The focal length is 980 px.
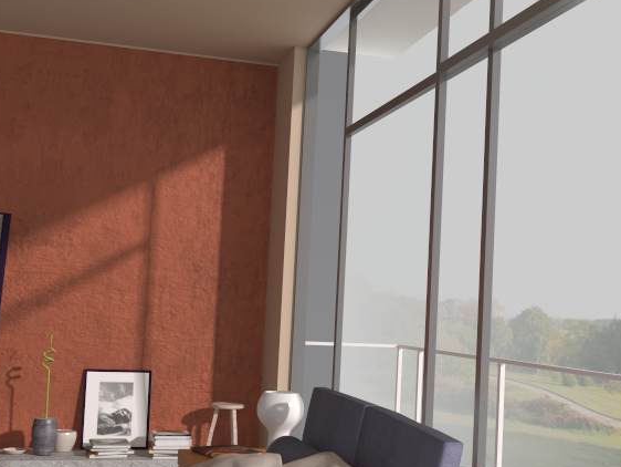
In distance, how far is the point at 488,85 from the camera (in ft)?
12.7

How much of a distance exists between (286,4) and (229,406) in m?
2.79

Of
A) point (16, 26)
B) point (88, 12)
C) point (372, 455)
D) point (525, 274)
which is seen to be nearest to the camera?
point (372, 455)

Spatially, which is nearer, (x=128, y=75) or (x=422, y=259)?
(x=128, y=75)

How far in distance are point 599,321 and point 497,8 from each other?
19563mm

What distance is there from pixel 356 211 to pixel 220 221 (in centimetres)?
1798

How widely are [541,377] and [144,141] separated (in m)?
17.3

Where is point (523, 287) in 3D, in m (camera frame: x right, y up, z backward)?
(5.09, -1.29, -23.13)

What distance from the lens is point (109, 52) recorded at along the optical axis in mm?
7277

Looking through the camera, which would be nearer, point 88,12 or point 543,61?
point 88,12

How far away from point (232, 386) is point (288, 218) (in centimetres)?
137

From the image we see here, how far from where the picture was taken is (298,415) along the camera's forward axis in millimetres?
4682

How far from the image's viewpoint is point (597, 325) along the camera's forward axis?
2227 centimetres

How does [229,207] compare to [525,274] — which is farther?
[525,274]

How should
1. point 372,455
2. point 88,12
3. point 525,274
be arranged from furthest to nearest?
point 525,274 → point 88,12 → point 372,455

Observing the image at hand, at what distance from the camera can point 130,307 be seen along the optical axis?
7.20 metres

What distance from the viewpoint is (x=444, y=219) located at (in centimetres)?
2417

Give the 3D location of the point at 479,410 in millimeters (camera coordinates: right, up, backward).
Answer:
(652, -683, -3744)

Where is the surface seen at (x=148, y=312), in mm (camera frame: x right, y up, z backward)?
(-1161, -572, -7221)

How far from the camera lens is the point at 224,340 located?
733 cm

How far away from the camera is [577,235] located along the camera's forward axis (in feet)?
74.4

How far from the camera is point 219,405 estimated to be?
697cm

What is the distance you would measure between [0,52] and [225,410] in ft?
9.80
